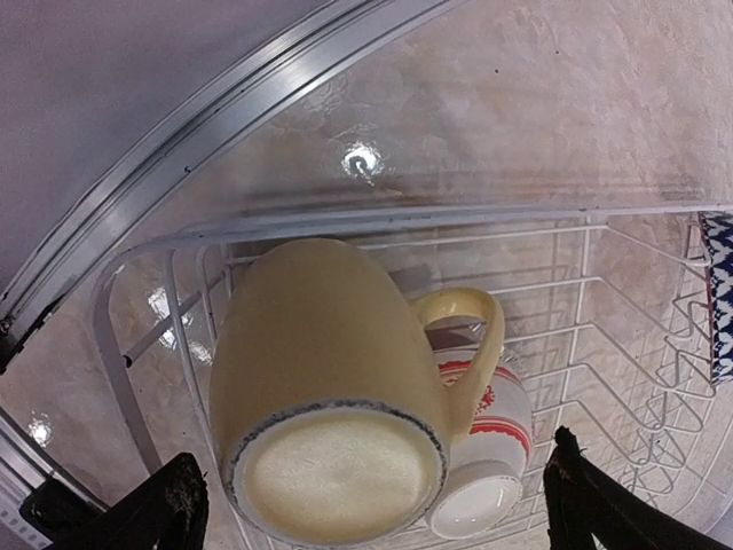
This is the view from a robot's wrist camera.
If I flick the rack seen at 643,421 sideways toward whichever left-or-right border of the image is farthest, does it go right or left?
Left

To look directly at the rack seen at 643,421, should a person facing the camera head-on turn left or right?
Left

